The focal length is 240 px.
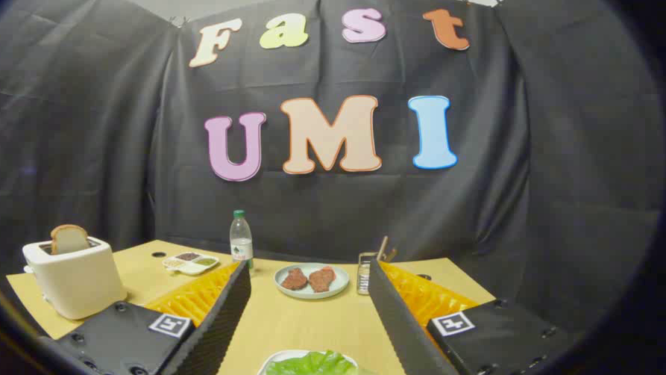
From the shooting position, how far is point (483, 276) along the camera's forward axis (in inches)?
30.98

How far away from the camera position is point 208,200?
3.373ft

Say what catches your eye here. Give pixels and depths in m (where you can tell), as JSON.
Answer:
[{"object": "clear water bottle", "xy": [242, 238]}, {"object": "small white divided dish", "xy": [192, 262], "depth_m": 0.701}, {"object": "pale round plate", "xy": [311, 293], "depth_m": 0.552}, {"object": "white toaster", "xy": [73, 279]}]

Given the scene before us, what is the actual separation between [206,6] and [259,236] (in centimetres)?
164.9

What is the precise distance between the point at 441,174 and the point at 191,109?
1.203 meters

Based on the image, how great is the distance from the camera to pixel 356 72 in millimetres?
918

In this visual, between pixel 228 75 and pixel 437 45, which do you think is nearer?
pixel 437 45

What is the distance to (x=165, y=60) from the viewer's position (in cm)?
99.9

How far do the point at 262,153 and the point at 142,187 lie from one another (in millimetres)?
656

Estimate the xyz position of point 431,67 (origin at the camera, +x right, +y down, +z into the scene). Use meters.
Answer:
(0.434, -0.575, 0.870)

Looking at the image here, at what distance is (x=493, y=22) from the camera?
764mm

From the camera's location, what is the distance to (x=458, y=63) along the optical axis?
84.7 centimetres

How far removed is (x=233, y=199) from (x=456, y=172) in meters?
0.936

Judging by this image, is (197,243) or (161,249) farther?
(197,243)

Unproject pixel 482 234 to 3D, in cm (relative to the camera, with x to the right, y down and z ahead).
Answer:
(58.5, 22.2, 81.2)

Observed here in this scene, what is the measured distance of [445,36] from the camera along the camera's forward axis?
2.782 feet

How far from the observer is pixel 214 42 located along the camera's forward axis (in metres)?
1.000
